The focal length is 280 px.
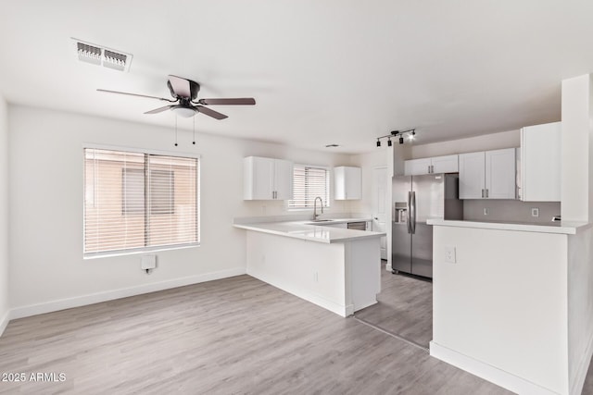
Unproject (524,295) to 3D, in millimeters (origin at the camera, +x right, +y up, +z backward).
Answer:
(1605, -690, -1973)

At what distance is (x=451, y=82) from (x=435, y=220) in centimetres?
132

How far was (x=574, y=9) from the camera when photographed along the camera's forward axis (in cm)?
160

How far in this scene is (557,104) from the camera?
324cm

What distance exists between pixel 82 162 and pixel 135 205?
0.85 m

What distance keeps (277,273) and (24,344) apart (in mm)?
2893

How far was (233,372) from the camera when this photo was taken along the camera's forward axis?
7.35 ft

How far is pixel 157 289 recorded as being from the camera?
422cm

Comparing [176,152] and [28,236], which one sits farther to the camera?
[176,152]

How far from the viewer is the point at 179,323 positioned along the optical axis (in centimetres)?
314

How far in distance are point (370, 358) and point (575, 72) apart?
303cm

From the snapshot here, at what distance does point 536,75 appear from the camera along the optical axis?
2473mm

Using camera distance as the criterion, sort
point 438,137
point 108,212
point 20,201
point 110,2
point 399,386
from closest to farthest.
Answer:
1. point 110,2
2. point 399,386
3. point 20,201
4. point 108,212
5. point 438,137

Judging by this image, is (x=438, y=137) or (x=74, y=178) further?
(x=438, y=137)

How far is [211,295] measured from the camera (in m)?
4.01

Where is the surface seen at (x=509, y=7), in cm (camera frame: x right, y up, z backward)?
(121, 108, -159)

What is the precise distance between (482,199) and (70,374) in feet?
18.7

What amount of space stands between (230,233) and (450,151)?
172 inches

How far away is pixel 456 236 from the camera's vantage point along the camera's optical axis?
92.0 inches

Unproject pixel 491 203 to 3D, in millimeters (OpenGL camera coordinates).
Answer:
(3295, -110, -4742)

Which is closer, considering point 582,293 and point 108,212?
point 582,293

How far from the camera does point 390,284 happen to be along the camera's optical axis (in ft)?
14.9

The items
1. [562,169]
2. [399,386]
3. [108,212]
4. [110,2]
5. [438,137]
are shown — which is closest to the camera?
[110,2]
